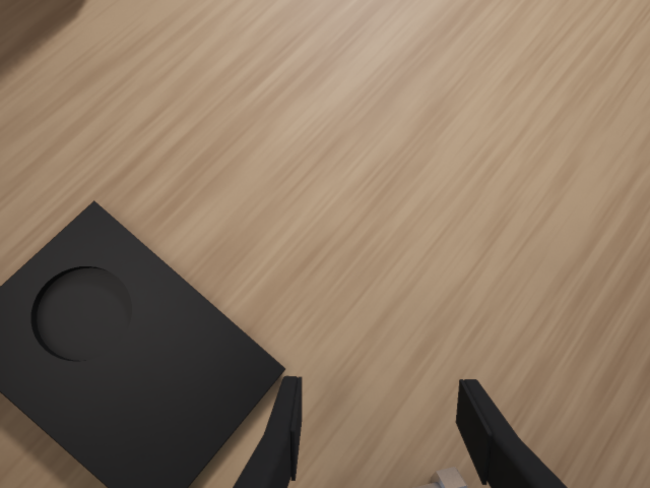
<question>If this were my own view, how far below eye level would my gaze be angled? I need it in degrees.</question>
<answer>approximately 75°</answer>
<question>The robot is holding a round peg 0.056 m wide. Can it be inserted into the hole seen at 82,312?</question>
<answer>nope</answer>
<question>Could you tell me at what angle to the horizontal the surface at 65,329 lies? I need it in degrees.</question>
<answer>approximately 0°</answer>
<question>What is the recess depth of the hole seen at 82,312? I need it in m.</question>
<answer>approximately 0.005 m</answer>
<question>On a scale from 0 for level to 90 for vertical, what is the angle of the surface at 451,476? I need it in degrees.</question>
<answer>approximately 60°</answer>
